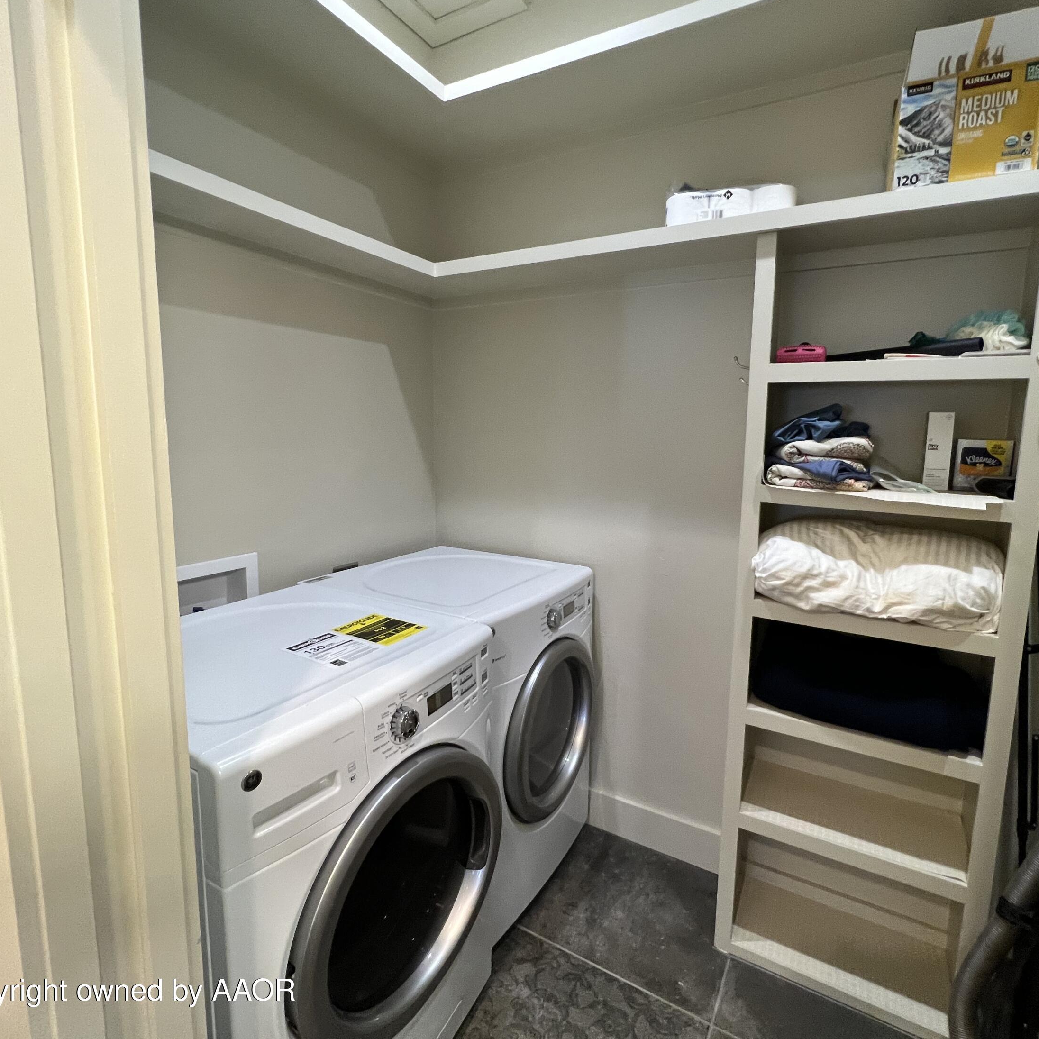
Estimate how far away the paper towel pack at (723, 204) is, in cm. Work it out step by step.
Endpoints: (666, 207), (795, 190)
Physical size ≈ 36.3 cm
Size in the image = √((795 − 666)² + (207 − 190)²) = 130 px
Focal length ≈ 530 px
Depth = focal length × physical size / size in the image = 530 × 36.3 / 130 = 148.0 cm
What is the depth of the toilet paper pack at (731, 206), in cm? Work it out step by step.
Endpoints: (666, 209), (796, 192)
Physical size ≈ 36.4 cm
Size in the image = √((796 − 666)² + (209 − 192)²) = 131 px
Depth = focal length × physical size / size in the image = 530 × 36.4 / 131 = 147.3 cm
